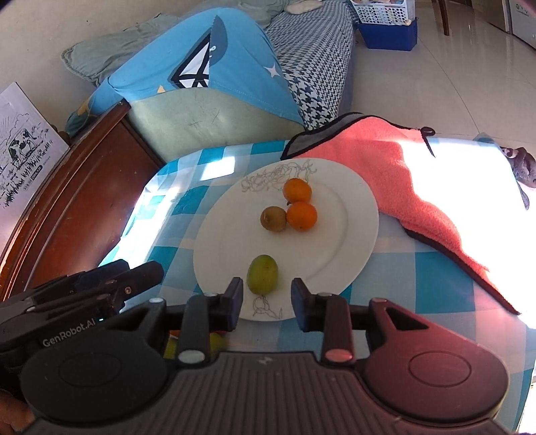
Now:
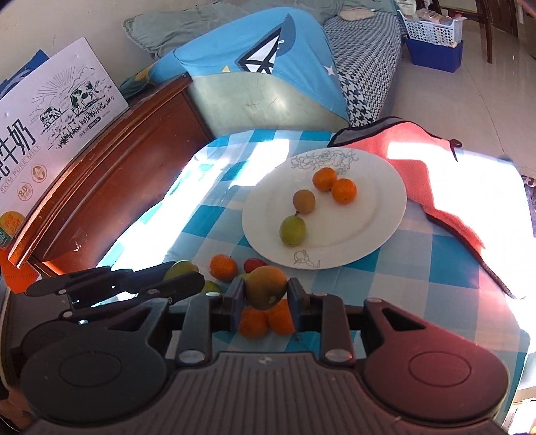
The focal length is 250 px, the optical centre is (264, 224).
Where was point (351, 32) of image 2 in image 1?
[299, 25]
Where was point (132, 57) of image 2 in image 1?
[74, 89]
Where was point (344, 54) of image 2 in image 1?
[292, 49]
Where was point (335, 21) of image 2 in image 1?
[283, 16]
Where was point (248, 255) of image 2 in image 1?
hidden
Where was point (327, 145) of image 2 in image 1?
[281, 157]
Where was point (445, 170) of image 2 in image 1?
[421, 168]
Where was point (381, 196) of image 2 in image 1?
[348, 214]
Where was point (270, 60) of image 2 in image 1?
[204, 72]
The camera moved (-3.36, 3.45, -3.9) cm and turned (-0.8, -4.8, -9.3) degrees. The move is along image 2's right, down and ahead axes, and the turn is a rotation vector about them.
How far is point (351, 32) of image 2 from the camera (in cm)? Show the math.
In image 1: (299, 25)
Lens distortion: too large to triangulate
Estimated depth ~ 78.3 cm
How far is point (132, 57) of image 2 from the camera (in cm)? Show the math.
In image 1: (74, 89)
Lens distortion: too large to triangulate
Estimated depth ~ 57.9 cm
